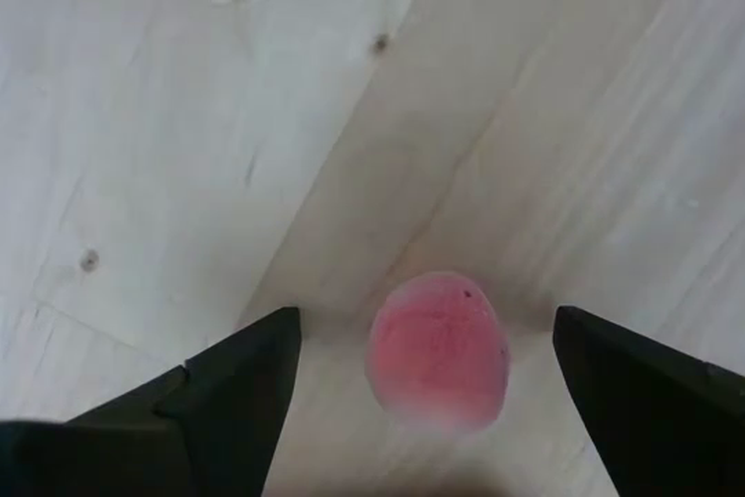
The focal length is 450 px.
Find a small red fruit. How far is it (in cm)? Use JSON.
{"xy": [438, 349], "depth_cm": 8.8}
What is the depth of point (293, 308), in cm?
10.6
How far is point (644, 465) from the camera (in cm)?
7.5
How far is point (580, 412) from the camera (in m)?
0.10
